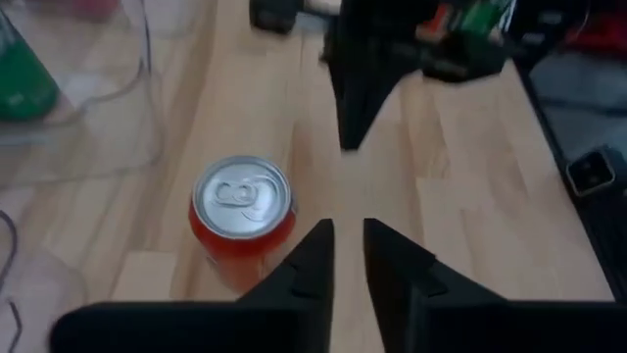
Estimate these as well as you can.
(1) how far should the hand go to the side and up or down to be in front of the green soda can @ x=29, y=88
Roughly is fine.
Solution: left by 28 centimetres; up by 3 centimetres
(2) How far should the end effector advance along its axis to be level with the green soda can @ x=29, y=88? Roughly is fine.
Solution: about 21 centimetres
